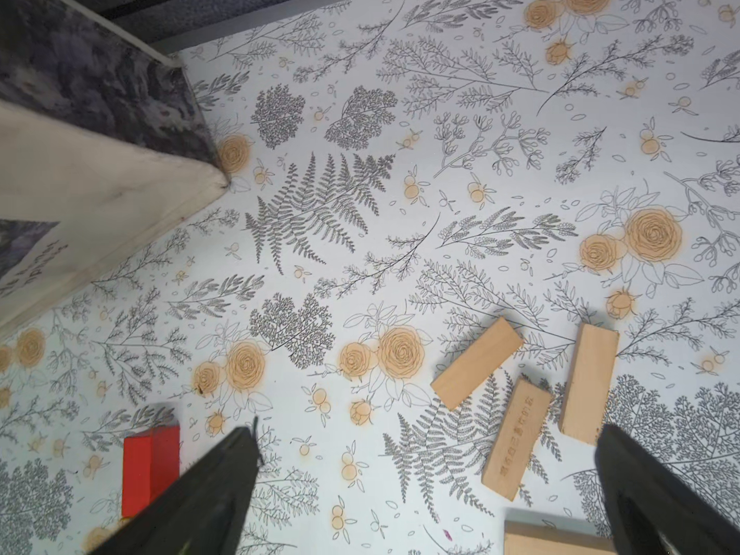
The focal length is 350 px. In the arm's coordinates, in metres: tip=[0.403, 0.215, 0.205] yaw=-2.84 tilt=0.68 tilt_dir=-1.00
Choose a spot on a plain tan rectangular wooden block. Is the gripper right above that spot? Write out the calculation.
Plain tan rectangular wooden block: pixel (497, 343)
Where the gripper would land: (472, 362)
Error right in the image: about 0.020 m
Error up in the image: about 0.015 m
Image right, in the arm's axes = (cos(yaw), sin(yaw)) = (cos(-2.84), sin(-2.84)) = (-0.955, -0.297)
Image up, in the arm's axes = (-sin(yaw), cos(yaw)) = (0.297, -0.955)
Move = error right * image right + error up * image up = 0.020 * (-0.955, -0.297) + 0.015 * (0.297, -0.955) = (-0.015, -0.020) m
Goal = tip + move = (0.403, 0.215) + (-0.015, -0.020) = (0.388, 0.195) m
Length of the move = sqrt((-0.015)^2 + (-0.020)^2) = 0.025 m
Lined up (within 0.02 m)? 0.025 >= 0.02, so no
